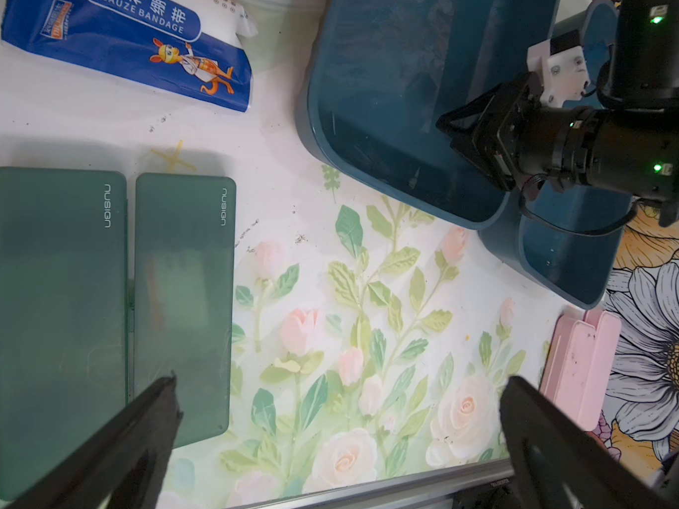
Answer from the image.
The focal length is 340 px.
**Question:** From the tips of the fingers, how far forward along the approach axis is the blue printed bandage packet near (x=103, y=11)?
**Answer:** 0.171 m

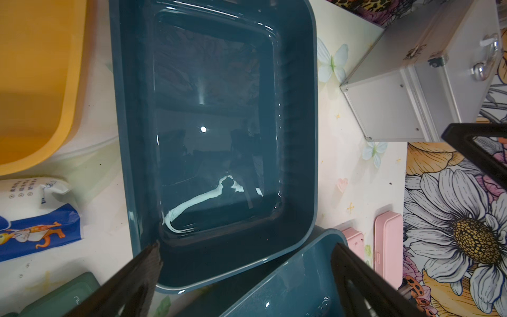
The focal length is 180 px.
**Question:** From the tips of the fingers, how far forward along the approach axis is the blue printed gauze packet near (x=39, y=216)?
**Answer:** 0.067 m

